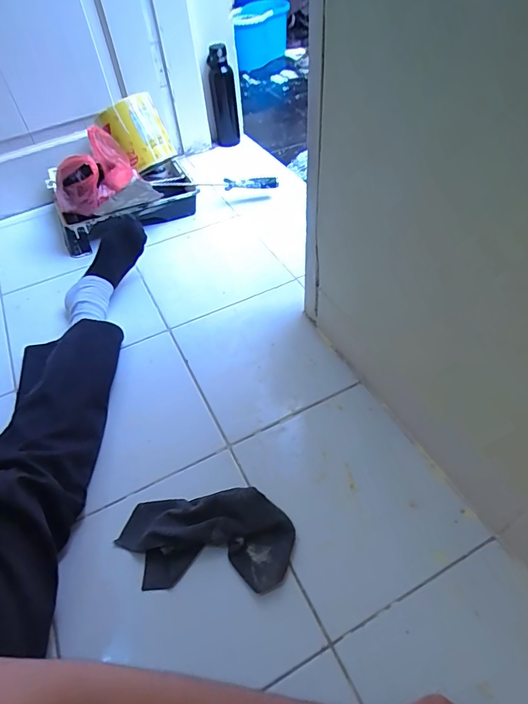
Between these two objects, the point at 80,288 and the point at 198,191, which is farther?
the point at 198,191

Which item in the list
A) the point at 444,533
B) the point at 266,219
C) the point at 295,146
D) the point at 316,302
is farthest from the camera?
the point at 295,146

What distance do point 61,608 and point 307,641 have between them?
313 millimetres

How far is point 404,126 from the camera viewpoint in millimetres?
610

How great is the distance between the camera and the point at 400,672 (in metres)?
0.489

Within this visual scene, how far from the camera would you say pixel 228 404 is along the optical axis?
29.09 inches

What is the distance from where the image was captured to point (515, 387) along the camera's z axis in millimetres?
625

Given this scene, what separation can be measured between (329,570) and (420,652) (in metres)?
0.156

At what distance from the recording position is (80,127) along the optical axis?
3.828 ft

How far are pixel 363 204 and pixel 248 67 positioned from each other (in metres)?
1.579

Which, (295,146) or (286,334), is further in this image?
(295,146)

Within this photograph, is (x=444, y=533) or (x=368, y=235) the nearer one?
(x=444, y=533)

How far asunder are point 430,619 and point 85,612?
0.431 metres

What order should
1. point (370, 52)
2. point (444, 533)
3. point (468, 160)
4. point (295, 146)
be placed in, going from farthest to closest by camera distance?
point (295, 146) > point (468, 160) > point (444, 533) > point (370, 52)

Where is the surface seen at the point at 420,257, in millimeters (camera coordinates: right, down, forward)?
(275, -167, 745)

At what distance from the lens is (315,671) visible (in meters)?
0.490

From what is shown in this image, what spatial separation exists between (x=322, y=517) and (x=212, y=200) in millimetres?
831

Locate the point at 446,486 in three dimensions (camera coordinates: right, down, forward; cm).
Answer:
(26.7, 19.7, 62.1)

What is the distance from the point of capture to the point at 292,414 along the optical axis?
713 millimetres

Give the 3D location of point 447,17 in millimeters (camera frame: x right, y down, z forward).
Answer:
(215, -393, 498)

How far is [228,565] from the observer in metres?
0.567

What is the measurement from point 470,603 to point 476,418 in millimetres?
247

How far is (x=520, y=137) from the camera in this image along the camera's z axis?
0.610m
